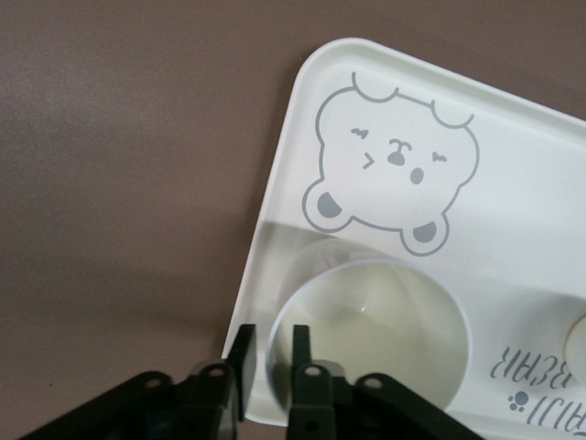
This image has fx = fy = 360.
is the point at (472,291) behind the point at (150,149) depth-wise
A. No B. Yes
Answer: B
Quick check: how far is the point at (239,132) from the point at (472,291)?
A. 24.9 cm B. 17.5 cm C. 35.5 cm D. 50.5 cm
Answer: B
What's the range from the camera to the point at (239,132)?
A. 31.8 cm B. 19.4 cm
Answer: B
